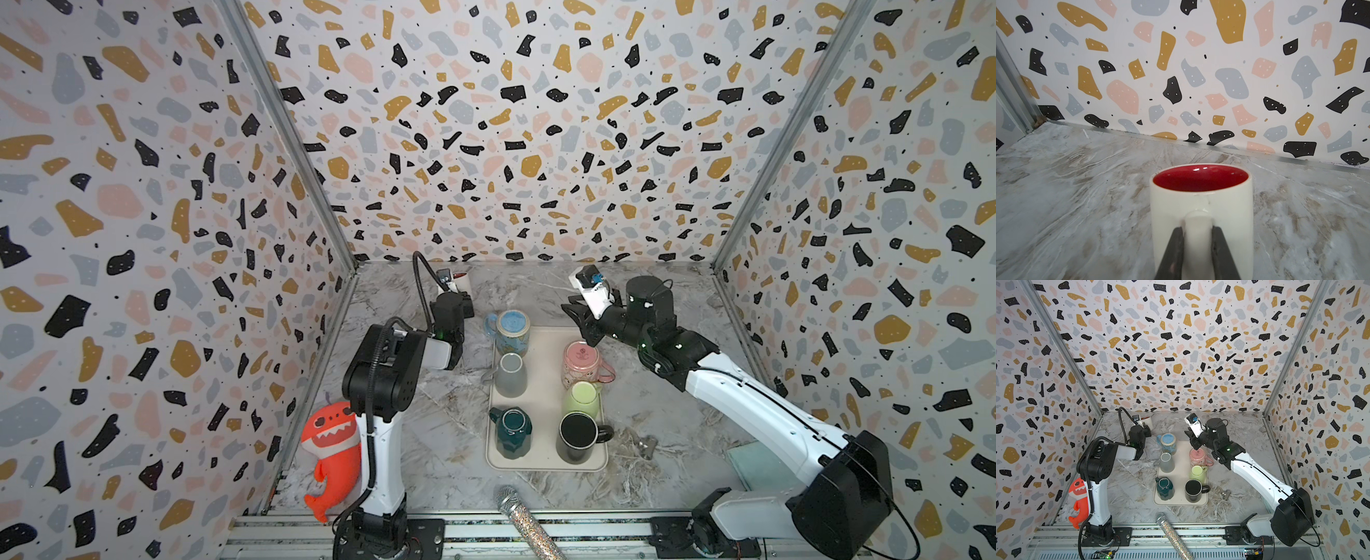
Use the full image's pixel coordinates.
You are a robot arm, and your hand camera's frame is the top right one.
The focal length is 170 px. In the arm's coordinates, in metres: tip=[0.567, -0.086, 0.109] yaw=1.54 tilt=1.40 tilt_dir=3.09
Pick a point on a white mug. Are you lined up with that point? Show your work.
White mug: at (1201, 200)
Going straight down, the gripper lands at: (1200, 237)
Error right in the picture: about -0.001 m
Error up in the picture: about 0.010 m
Picture right, in the arm's axes = (cos(yaw), sin(yaw)) = (cos(1.54), sin(1.54)) = (0.031, 1.000)
Picture up, in the arm's axes = (-sin(yaw), cos(yaw)) = (-1.000, 0.031)
Move = error right * picture right + error up * picture up = -0.001 * (0.031, 1.000) + 0.010 * (-1.000, 0.031) = (-0.010, -0.001) m
New position = tip + move = (0.567, -0.086) + (-0.010, -0.001) = (0.557, -0.087) m
Distance to move = sqrt((-0.010)^2 + (-0.001)^2) = 0.010 m
Lined up (within 0.02 m)? 0.010 < 0.02, so yes
